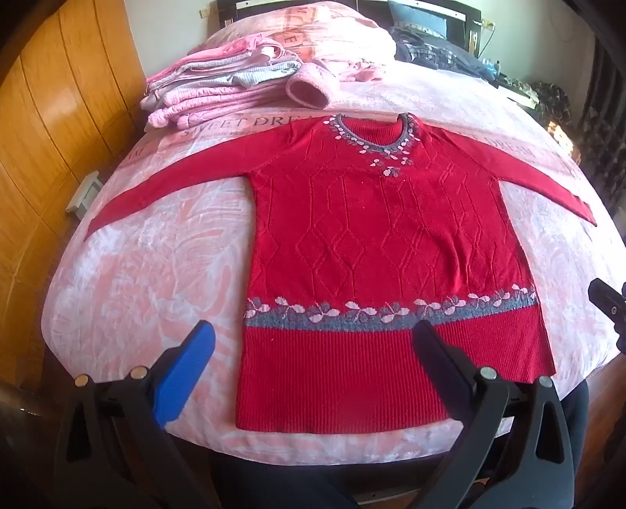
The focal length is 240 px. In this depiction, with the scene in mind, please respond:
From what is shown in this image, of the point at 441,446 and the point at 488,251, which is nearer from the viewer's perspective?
the point at 441,446

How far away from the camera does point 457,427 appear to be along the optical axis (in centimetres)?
16.9

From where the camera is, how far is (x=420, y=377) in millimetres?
205

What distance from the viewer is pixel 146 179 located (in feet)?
1.399

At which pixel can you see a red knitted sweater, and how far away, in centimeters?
(376, 235), 30.0 centimeters

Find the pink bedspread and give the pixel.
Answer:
(137,282)

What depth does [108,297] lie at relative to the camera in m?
0.273

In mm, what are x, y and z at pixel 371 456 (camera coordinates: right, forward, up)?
(57, 171, -196)

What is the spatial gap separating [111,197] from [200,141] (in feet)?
0.890

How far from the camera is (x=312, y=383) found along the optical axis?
0.212m

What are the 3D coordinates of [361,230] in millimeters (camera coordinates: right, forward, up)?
(61, 304, 35)

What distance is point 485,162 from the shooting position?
0.387 m

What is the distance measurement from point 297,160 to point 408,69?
955 millimetres

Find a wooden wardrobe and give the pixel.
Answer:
(51, 129)

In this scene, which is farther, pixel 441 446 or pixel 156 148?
pixel 156 148

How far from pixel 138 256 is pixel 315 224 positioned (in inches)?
11.23

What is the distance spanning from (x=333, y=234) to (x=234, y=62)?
1.835ft

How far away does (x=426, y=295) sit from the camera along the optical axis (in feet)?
0.836

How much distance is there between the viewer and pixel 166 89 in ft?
1.504

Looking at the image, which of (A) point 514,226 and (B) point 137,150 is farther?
(B) point 137,150
